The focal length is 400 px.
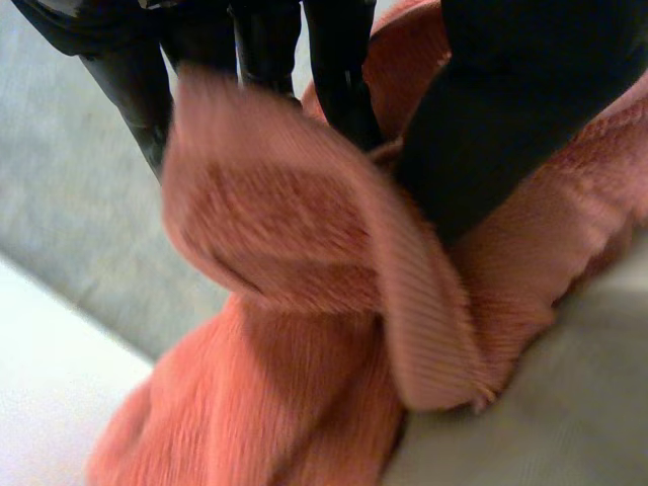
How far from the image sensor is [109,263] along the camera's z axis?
0.469 metres

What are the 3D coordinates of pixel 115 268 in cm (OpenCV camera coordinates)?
(-25.0, 2.7, 47.2)

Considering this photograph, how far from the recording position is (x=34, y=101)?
42.1 centimetres

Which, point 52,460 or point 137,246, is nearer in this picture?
point 52,460

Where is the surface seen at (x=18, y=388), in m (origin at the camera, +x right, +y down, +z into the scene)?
(-0.233, 0.108, 0.300)

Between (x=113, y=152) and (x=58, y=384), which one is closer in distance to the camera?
(x=58, y=384)

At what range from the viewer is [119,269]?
1.553ft

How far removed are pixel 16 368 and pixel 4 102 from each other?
282 mm

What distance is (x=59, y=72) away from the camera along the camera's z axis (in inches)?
16.65

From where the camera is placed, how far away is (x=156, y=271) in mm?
486

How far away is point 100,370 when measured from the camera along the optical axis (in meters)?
0.402

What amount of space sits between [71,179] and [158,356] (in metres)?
0.235

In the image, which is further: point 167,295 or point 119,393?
point 167,295

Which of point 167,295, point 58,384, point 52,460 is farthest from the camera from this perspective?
point 167,295

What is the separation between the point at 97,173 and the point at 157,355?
0.764ft

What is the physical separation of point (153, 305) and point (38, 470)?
0.811 feet

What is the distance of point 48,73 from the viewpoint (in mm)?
421

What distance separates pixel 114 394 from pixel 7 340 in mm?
104

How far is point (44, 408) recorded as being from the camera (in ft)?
0.992

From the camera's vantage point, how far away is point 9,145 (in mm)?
421

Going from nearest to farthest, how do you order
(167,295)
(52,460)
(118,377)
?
(52,460)
(118,377)
(167,295)

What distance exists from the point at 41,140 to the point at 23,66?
7.5 cm

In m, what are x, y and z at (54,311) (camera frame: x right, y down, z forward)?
(-0.292, 0.070, 0.424)
